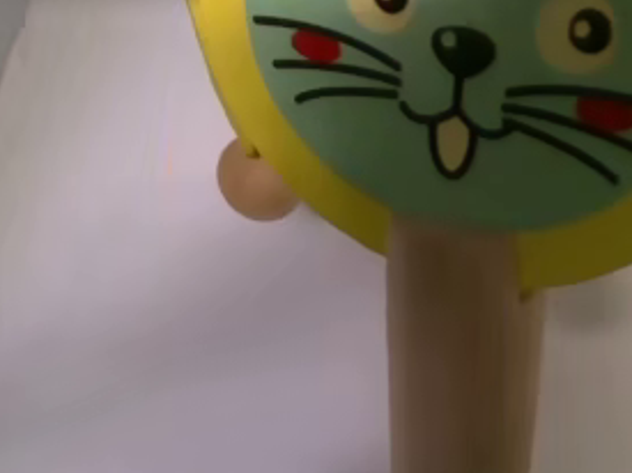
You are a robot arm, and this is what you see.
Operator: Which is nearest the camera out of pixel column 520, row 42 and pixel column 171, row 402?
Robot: Pixel column 520, row 42, I think.
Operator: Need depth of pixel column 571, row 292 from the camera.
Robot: 12.1 cm from the camera.
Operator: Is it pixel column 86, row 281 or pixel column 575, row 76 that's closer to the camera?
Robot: Should be pixel column 575, row 76.
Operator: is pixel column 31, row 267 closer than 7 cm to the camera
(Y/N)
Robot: N.
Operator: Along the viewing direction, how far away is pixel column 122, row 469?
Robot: Looks like 11.9 cm.
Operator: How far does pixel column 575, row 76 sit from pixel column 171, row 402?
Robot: Best guess: 8.7 cm.
